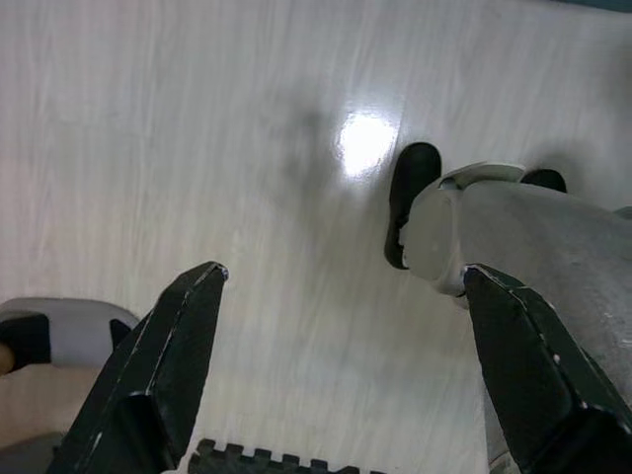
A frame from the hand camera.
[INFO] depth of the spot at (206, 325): 9.4 cm
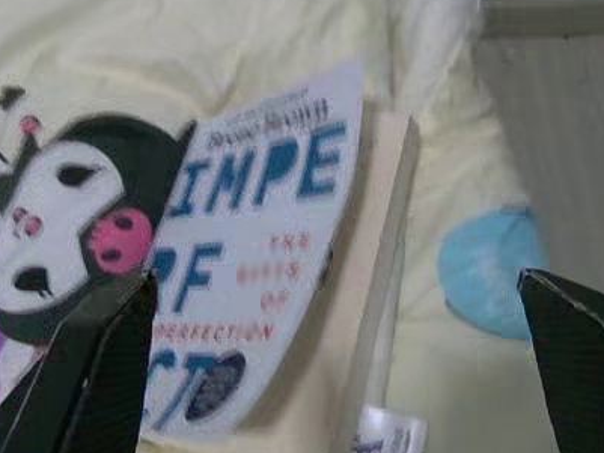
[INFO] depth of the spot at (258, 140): 34.3 cm
